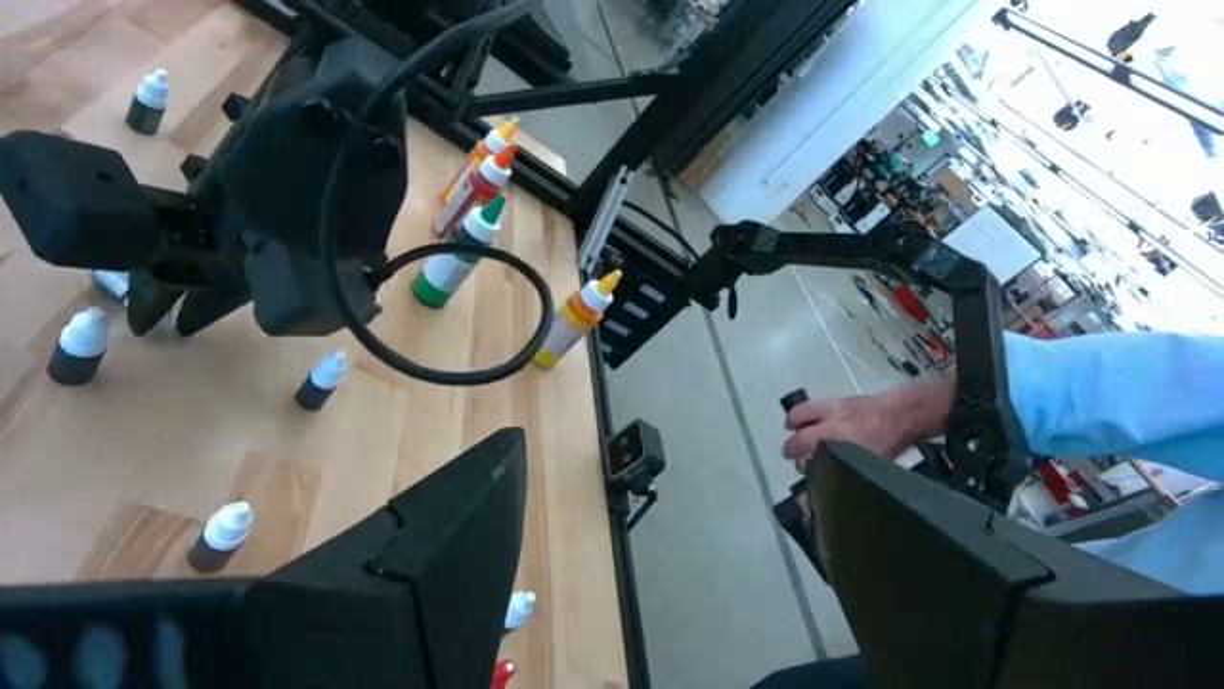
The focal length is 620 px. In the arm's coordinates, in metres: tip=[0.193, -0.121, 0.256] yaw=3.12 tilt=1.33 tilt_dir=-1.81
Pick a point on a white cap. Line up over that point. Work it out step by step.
White cap: pixel (226, 529)
Spot straight below the gripper: below the picture
Error right in the picture ≈ -0.046 m
Error up in the picture ≈ 0.094 m
Picture right, in the arm's axes = (cos(yaw), sin(yaw)) = (cos(3.12), sin(3.12)) = (-1.000, 0.022)
Picture up, in the arm's axes = (-sin(yaw), cos(yaw)) = (-0.022, -1.000)
Move = error right × picture right + error up × picture up = -0.046 × (-1.000, 0.022) + 0.094 × (-0.022, -1.000) = (0.044, -0.095) m
New position = tip + move = (0.193, -0.121) + (0.044, -0.095) = (0.237, -0.216) m
Length of the move = √(0.044² + (-0.095)²) = 0.105 m
Already lined up (within 0.02 m)? 0.105 ≥ 0.02, so no
